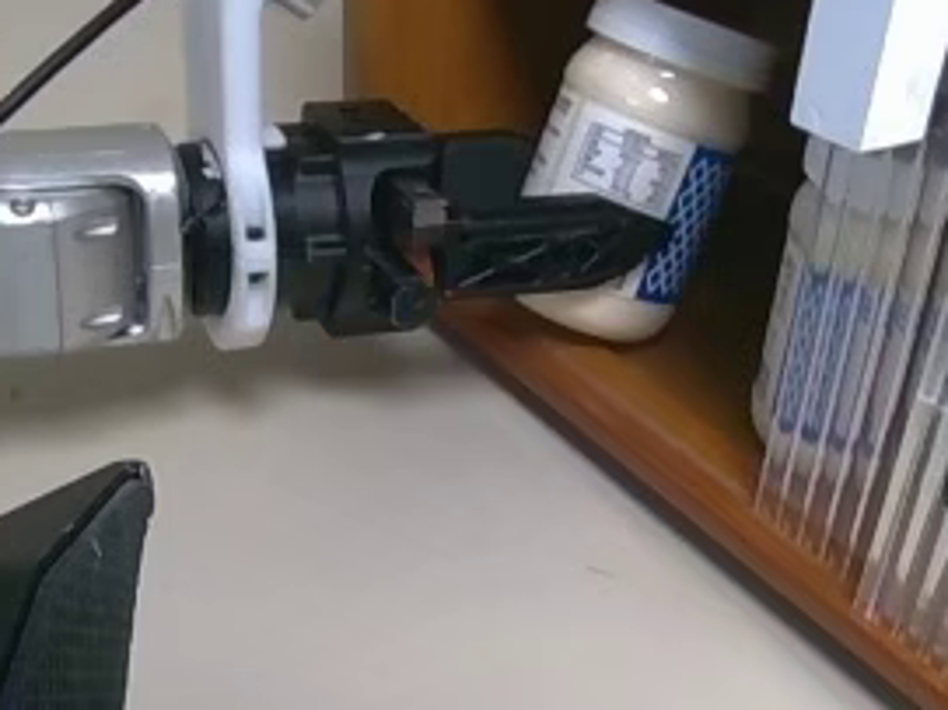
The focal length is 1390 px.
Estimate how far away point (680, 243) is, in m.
0.379
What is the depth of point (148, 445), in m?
0.386
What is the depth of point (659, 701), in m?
0.321
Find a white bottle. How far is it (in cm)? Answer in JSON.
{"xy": [648, 117], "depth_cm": 35.9}
